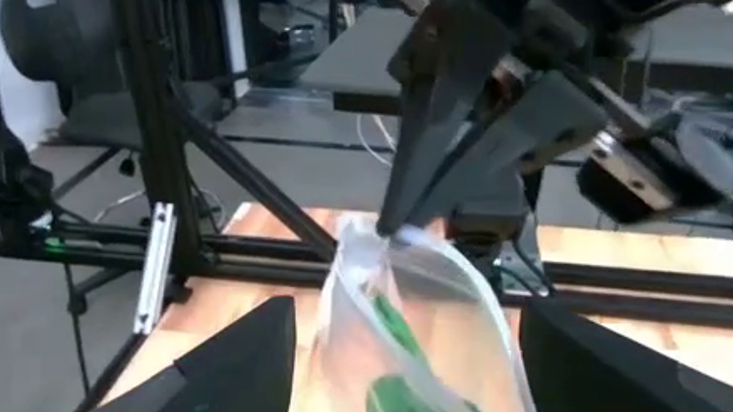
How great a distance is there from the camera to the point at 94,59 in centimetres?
167.1

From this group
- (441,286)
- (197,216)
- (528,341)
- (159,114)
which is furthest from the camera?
(197,216)

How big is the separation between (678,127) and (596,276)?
0.497 metres

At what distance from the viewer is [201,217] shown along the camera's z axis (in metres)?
0.679

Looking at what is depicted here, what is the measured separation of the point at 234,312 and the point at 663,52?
0.708m

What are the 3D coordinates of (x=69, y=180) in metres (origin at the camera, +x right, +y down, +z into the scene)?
(-1.374, -0.115, 2.474)

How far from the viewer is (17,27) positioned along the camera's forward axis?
59.75 inches

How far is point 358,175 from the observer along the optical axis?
2.555m

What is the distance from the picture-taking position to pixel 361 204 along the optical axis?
2323 millimetres

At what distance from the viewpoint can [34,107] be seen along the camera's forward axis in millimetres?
2687

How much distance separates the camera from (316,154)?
2754 millimetres

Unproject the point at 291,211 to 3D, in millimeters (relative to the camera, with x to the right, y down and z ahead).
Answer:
(-86, 6, 616)

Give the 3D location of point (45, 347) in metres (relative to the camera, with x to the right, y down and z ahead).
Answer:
(-0.940, 0.416, 1.546)

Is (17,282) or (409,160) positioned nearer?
(409,160)

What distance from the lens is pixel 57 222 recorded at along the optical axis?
0.729m

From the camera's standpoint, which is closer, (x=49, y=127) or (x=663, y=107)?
(x=663, y=107)

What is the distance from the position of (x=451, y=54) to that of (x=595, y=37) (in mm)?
51

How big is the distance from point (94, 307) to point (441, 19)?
68.94 inches

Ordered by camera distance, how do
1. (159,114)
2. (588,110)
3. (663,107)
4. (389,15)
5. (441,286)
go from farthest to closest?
(389,15), (159,114), (663,107), (588,110), (441,286)

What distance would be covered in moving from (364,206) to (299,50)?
159.6 centimetres

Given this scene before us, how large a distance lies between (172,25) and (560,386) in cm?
289.9

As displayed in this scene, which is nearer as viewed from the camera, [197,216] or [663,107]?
[663,107]

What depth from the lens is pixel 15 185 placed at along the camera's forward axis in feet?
2.149
